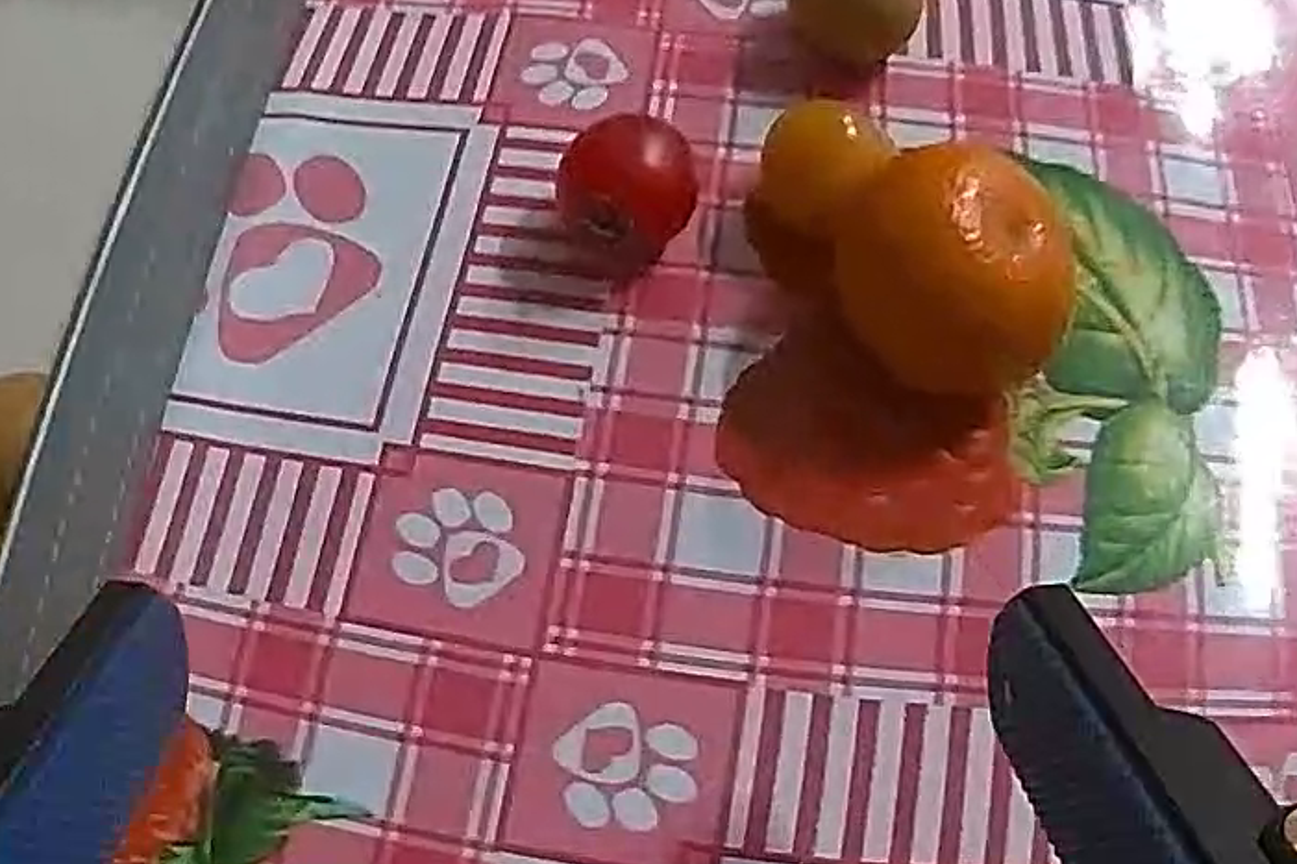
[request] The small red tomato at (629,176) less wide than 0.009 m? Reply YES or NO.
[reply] NO
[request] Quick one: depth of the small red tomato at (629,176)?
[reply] 0.180 m
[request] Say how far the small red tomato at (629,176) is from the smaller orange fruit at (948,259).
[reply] 0.052 m
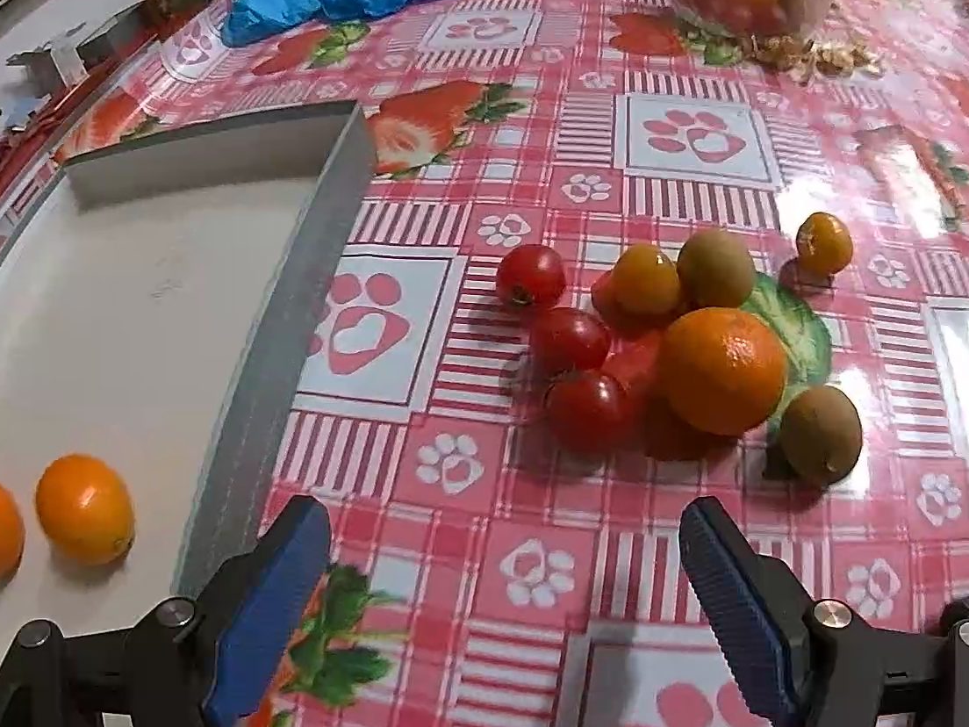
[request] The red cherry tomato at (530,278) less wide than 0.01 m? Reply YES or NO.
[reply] NO
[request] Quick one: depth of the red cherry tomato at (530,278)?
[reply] 0.167 m
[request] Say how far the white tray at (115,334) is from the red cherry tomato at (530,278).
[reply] 0.183 m
